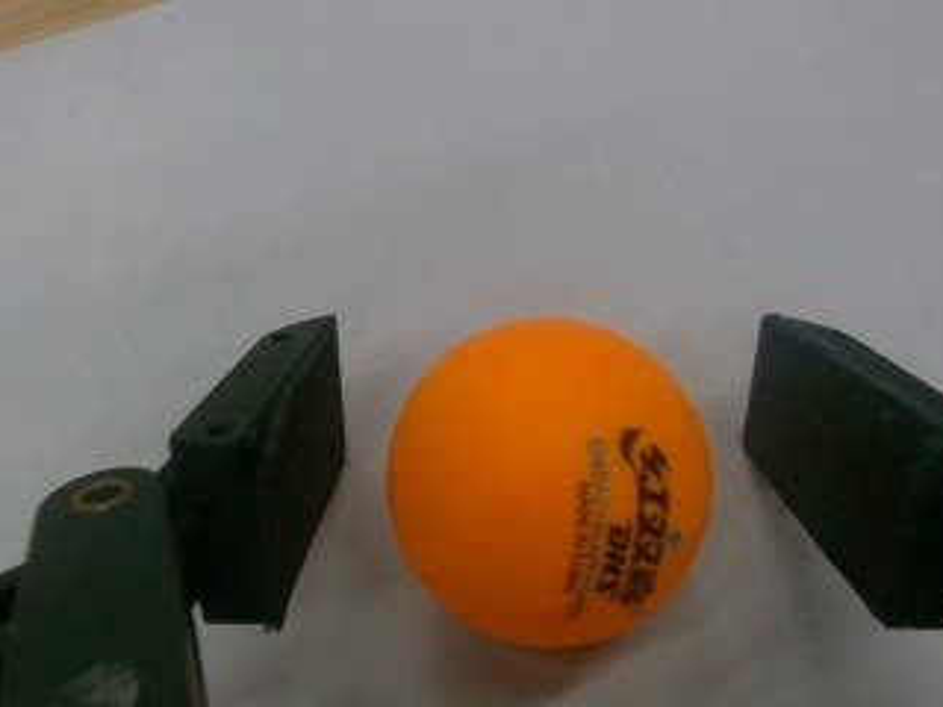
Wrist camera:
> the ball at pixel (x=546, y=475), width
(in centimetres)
3.7 centimetres or so.
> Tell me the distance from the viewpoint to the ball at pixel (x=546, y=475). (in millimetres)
About 64 millimetres from the camera.
